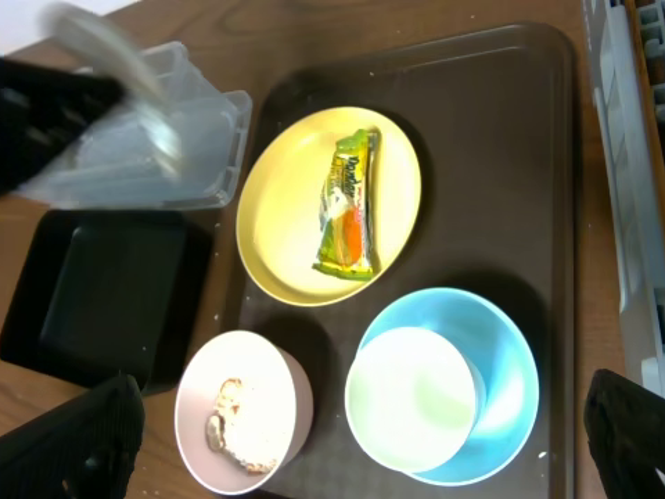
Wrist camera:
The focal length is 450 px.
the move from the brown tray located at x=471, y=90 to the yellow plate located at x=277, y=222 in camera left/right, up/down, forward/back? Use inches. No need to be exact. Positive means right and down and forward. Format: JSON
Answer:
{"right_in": -7, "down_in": 4, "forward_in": 2}
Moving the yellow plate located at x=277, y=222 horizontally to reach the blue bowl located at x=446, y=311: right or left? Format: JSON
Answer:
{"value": "right"}
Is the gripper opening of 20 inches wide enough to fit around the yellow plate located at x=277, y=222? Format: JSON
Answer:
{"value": true}
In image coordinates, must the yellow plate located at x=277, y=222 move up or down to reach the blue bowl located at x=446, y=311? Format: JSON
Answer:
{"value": "down"}
